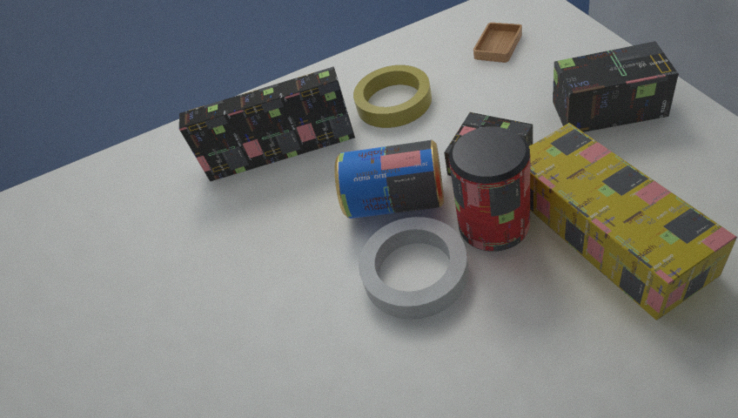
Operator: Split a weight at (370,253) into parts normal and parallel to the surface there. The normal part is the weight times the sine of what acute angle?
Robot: 89 deg
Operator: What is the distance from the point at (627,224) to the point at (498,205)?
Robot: 11.3 cm
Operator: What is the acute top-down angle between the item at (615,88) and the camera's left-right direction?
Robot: 3 deg
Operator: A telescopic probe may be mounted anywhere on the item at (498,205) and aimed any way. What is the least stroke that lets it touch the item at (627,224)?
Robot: 0.5 cm
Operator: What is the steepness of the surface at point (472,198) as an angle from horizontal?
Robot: 90 deg
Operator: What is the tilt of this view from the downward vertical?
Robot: 43 deg
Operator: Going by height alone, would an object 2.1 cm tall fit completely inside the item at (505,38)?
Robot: no
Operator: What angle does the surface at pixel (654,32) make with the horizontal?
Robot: 90 deg
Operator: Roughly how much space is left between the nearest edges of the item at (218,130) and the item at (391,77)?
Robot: 1.5 cm
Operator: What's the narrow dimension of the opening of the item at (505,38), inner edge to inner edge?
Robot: 4.5 cm
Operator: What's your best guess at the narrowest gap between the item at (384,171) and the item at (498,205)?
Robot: 1.6 cm
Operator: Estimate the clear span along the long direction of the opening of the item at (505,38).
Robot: 6.6 cm
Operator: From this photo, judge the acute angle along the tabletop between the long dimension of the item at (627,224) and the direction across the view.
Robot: 60 deg
